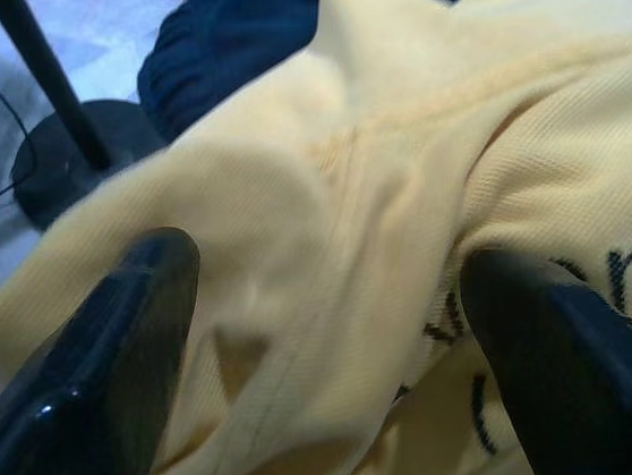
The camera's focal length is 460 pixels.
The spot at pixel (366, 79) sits 12 cm from the camera.
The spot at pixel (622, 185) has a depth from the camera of 10 cm.
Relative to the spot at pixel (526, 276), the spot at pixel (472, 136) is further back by 2 cm.
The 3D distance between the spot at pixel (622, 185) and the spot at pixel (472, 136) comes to 3 cm.
